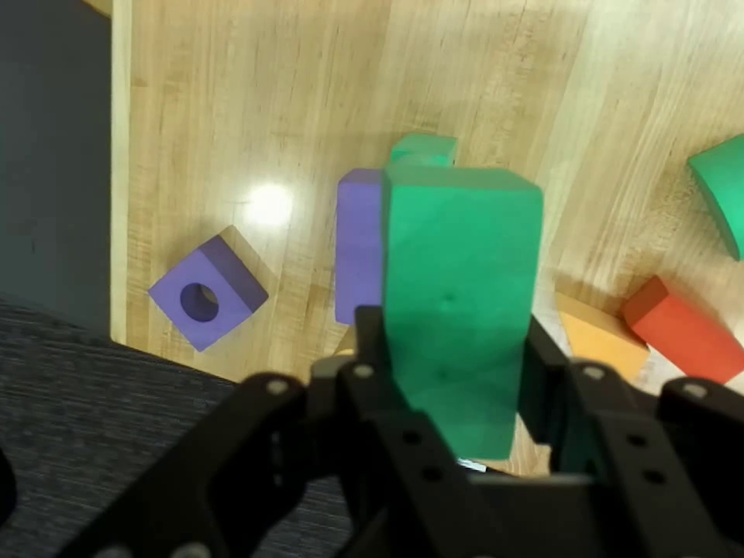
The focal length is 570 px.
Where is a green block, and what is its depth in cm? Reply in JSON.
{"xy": [461, 248], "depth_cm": 14.3}
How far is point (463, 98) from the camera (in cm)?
41.7
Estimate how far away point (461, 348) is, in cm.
14.9
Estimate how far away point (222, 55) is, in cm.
45.5
